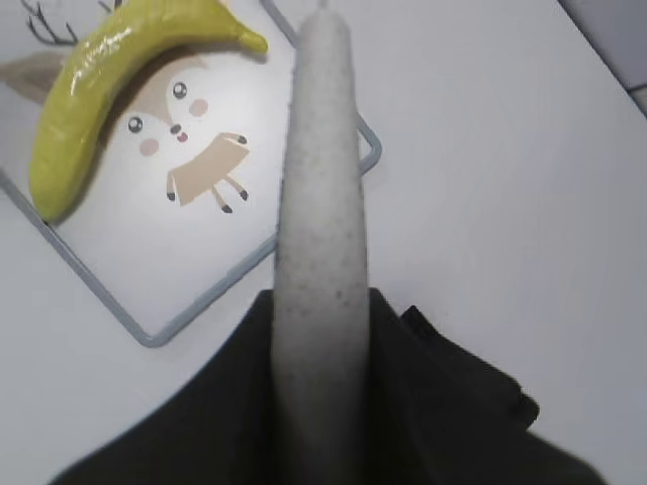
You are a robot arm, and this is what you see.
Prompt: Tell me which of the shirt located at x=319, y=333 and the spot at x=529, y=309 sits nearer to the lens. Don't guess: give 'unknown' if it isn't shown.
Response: unknown

Prompt: Is the banana located at x=101, y=91 less than 10 centimetres out from the lens? Don't guess: give 'unknown' if it isn't shown.
Response: Nope

Prompt: What distance separates the spot at x=451, y=393 from the camera?
Response: Around 7.6 centimetres

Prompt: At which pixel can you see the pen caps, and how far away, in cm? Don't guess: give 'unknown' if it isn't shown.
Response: unknown

